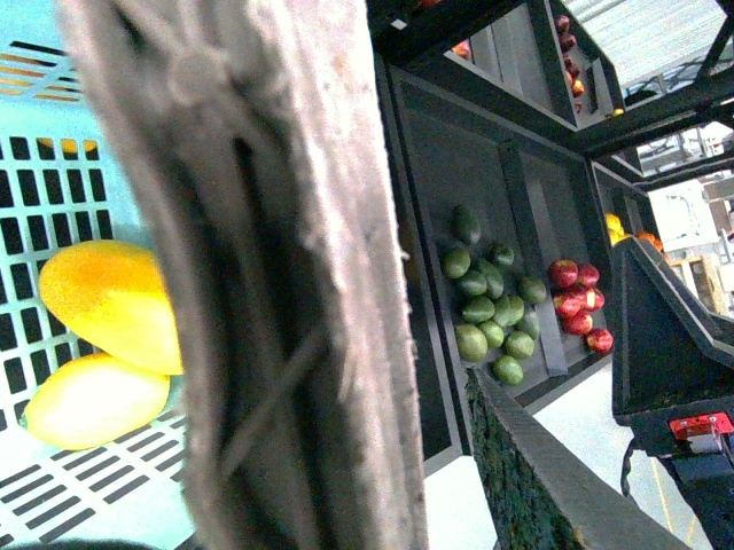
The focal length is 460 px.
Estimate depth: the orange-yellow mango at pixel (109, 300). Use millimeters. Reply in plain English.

Seen from the camera, the orange-yellow mango at pixel (109, 300) lies at a depth of 250 millimeters.

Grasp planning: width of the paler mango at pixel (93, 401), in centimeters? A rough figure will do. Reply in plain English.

The paler mango at pixel (93, 401) is approximately 6 centimeters in width.

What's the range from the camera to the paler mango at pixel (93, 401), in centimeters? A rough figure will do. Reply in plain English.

In camera coordinates, the paler mango at pixel (93, 401) has a depth of 26 centimeters.

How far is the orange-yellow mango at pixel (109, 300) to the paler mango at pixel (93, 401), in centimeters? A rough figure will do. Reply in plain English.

A string stretched from the orange-yellow mango at pixel (109, 300) to the paler mango at pixel (93, 401) would measure 6 centimeters.

